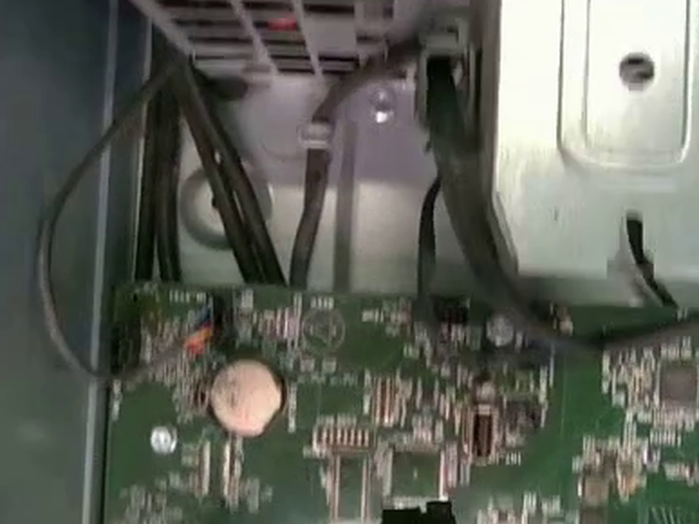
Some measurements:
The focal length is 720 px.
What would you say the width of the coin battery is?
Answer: About 0.020 metres
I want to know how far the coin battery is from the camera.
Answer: About 0.198 metres
